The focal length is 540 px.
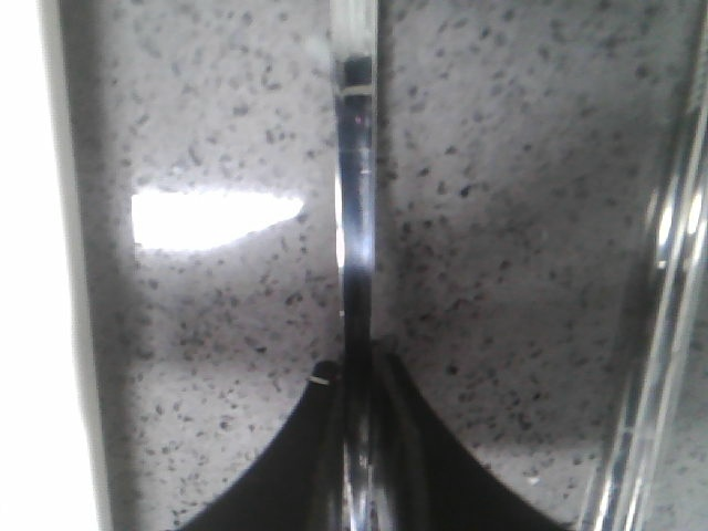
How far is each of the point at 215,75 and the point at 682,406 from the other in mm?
124

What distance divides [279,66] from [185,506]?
107 mm

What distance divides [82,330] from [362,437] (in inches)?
2.56

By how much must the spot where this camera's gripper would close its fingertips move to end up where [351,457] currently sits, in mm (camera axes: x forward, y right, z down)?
(10, -3, 15)

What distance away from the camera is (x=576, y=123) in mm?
107

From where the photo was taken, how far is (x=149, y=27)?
0.10m

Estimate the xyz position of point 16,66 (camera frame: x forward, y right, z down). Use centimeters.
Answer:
(10.3, -6.3, -3.5)

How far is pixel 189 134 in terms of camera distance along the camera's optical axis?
0.11 m

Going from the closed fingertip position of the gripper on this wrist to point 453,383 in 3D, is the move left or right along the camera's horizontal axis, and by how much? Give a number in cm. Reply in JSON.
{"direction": "right", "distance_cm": 2.0}

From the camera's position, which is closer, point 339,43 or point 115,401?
point 339,43

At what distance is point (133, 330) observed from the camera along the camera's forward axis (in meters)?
0.12

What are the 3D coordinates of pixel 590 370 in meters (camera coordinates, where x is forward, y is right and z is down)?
(0.123, 0.054, 0.026)

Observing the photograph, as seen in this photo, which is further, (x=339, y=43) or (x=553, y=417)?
(x=553, y=417)

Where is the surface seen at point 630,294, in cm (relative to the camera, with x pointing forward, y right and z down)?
(11.7, 6.0, 0.9)

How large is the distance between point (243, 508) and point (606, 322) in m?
0.09

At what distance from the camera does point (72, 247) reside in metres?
0.11

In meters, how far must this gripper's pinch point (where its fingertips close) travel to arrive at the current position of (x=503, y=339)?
0.03

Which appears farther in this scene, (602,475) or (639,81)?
(602,475)

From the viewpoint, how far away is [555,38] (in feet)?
0.34

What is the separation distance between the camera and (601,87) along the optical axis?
0.10 m

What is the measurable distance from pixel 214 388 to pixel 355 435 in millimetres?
34

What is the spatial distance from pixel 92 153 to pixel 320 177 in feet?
0.15

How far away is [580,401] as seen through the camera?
0.12 metres

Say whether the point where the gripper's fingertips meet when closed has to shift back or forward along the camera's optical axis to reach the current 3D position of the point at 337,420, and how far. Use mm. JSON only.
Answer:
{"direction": "back", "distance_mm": 26}

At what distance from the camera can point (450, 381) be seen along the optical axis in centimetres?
12.4
